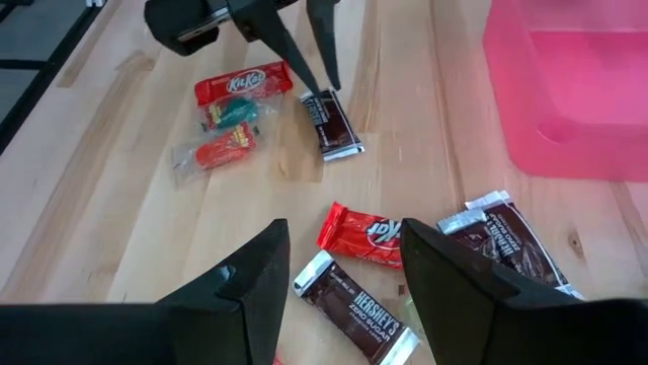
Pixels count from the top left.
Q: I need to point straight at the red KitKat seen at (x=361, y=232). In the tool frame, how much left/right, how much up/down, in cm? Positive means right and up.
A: [1.5, -5.2]
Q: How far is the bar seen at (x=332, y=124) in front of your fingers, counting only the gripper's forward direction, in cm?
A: 16.9
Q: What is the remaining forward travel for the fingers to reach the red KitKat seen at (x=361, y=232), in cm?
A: 9.3
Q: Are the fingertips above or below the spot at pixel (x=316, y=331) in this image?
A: above
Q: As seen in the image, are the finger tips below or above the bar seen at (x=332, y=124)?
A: below
